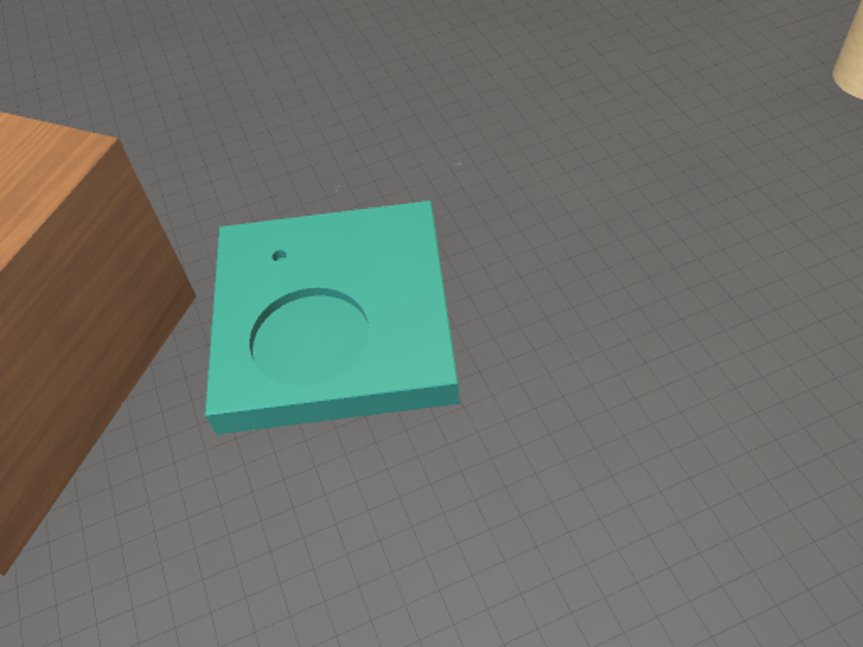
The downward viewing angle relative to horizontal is 53°.
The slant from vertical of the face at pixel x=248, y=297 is 90°.
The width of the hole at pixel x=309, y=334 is 4.2cm.
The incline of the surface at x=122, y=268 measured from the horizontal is 90°.
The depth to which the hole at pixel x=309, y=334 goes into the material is 0.5cm.
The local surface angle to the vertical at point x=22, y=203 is 90°.
